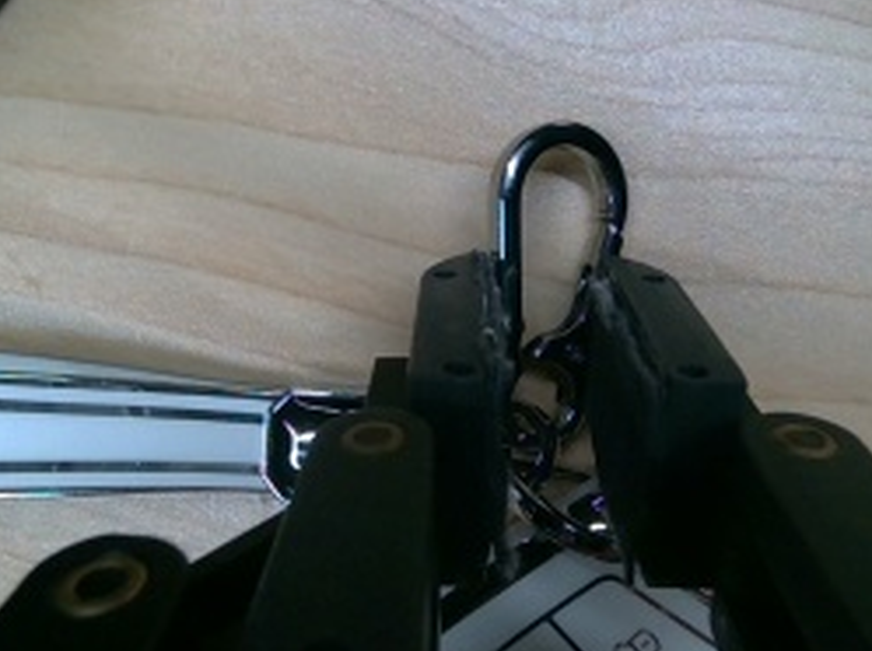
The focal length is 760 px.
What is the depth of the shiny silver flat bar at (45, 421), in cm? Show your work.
Real size ≈ 1.8 cm
Edge pixels: (42, 494), (49, 361)
Size in the image = √((49 - 42)² + (494 - 361)²) = 133 px
Depth = focal length × real size / size in the image = 760 × 1.8 / 133 = 10.3 cm
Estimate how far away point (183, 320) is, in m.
0.112
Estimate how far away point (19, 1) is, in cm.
11.0
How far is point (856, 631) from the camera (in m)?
0.050
